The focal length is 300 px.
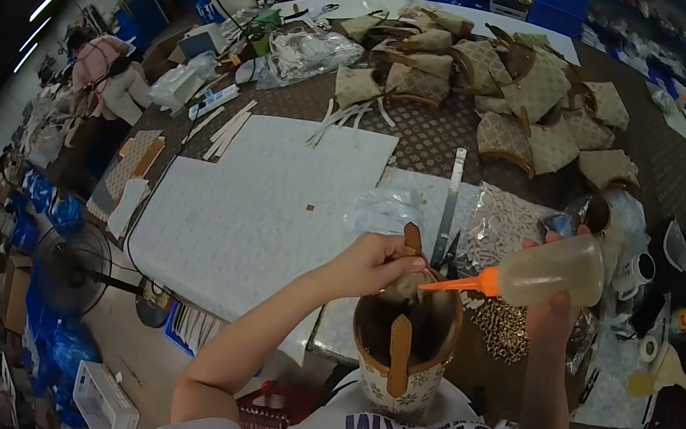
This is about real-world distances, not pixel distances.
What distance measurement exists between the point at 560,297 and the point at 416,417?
0.683 feet

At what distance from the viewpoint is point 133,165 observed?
3.847ft

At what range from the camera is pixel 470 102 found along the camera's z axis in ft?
2.992

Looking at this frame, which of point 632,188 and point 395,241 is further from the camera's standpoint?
point 632,188

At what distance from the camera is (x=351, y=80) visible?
3.180ft

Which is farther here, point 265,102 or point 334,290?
point 265,102

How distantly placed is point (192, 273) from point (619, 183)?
4.567ft

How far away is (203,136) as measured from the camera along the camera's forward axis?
3.649 ft

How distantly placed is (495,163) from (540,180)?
15.1 centimetres

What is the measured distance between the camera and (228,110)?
3.807 feet

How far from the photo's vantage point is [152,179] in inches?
42.66

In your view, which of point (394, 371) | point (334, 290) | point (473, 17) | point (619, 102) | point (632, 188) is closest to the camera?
point (394, 371)

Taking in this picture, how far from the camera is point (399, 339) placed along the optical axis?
23.3 cm

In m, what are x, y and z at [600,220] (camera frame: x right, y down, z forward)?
(0.691, -0.010, 0.576)

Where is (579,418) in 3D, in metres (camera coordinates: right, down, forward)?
(0.595, 0.494, 0.423)

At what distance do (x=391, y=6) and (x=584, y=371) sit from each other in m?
1.779

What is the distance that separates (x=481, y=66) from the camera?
81.0 cm

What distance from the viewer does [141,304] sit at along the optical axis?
5.605 ft

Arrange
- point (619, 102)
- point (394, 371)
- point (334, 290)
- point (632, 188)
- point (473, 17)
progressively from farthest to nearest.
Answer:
point (473, 17)
point (619, 102)
point (632, 188)
point (334, 290)
point (394, 371)

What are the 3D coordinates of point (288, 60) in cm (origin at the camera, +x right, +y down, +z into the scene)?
(-24.9, -68.7, 116.8)

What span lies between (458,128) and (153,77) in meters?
2.666

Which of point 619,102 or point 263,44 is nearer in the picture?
point 619,102

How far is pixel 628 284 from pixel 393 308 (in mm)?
700
